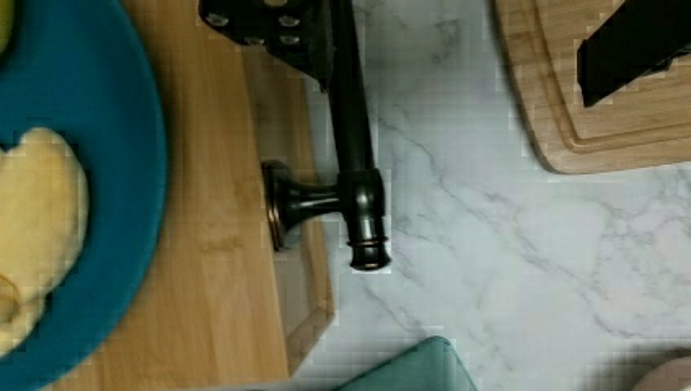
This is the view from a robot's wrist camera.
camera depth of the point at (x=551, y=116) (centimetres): 33.1
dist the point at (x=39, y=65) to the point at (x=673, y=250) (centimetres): 39.8
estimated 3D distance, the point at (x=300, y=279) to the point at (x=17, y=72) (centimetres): 18.8
